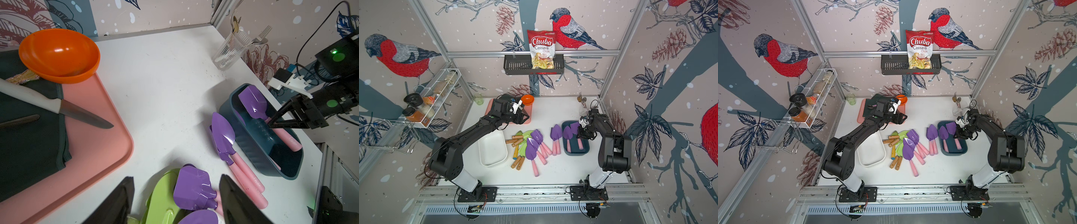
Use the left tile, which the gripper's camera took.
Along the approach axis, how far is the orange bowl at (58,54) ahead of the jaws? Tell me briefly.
20.7 centimeters in the pointing direction.
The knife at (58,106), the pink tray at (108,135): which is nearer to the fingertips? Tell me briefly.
Closer one's the pink tray.
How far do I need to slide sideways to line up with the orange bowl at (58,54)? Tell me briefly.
Roughly 23.6 centimeters left for the orange bowl at (58,54).
